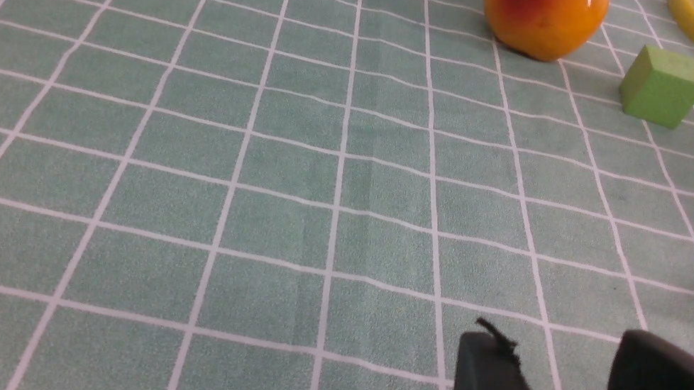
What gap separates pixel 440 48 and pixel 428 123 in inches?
3.33

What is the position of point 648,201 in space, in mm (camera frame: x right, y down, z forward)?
(164, 4, 363)

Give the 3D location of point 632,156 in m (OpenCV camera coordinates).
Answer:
(0.168, -0.022, 0.391)

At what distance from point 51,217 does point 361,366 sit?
0.437 feet

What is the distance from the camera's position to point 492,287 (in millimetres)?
282

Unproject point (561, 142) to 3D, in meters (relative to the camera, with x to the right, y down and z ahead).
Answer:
(0.124, -0.030, 0.382)

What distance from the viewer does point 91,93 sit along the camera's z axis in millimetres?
302

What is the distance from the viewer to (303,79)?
358 mm

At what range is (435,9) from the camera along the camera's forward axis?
0.461 m

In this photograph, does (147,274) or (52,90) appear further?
(52,90)

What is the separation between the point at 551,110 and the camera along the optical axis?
404mm

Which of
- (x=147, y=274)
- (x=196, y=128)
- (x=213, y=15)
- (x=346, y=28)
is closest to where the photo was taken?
(x=147, y=274)

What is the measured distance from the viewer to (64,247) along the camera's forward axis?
0.776ft

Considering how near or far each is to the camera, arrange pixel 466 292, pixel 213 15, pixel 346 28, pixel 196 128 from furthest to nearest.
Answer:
pixel 346 28 → pixel 213 15 → pixel 196 128 → pixel 466 292

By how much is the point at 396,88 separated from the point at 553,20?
0.118m

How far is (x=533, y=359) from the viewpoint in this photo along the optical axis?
0.261m

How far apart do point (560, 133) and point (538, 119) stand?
0.015 meters

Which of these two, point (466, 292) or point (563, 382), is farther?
point (466, 292)

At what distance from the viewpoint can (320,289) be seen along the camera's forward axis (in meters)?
0.255

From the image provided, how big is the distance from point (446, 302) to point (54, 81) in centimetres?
20.9

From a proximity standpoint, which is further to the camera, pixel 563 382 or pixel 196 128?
pixel 196 128

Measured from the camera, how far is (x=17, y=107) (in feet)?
0.928

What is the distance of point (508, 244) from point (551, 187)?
5.9 cm
